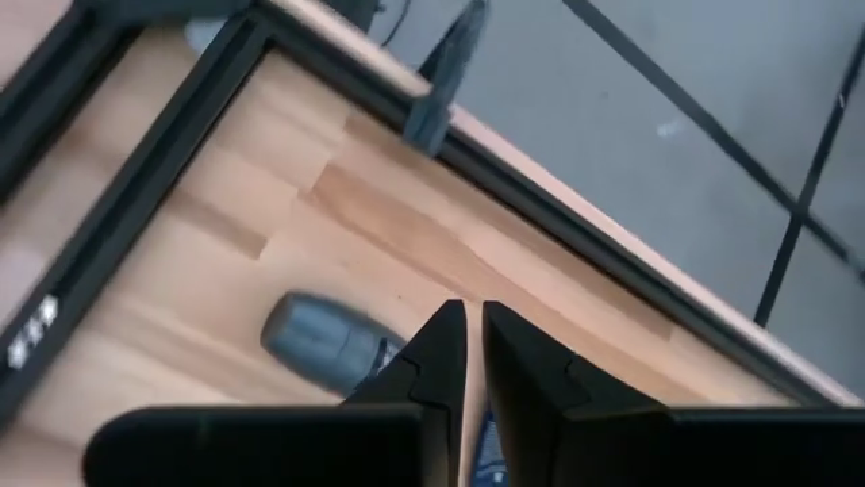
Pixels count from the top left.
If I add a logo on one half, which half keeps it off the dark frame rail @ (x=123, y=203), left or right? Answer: right
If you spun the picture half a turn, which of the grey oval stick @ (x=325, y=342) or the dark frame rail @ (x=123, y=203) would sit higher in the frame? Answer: the grey oval stick
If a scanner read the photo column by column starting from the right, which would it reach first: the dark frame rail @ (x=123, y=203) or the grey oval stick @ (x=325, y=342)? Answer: the grey oval stick
